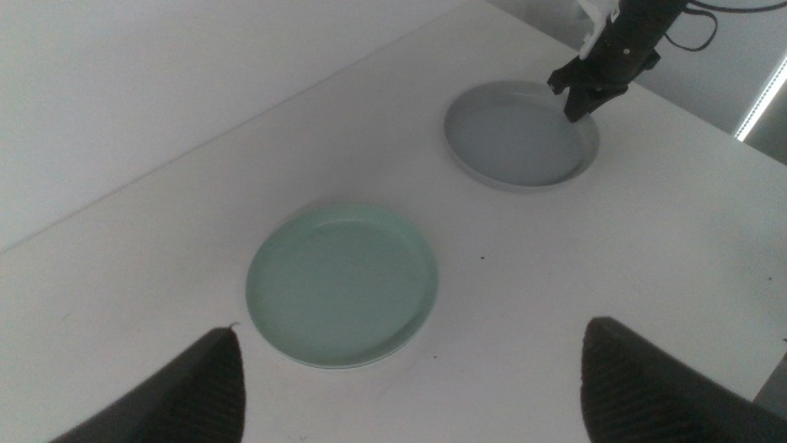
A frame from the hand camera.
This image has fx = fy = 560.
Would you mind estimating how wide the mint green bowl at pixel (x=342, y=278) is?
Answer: 19.2 cm
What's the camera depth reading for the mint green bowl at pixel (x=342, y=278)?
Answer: 57.8 cm
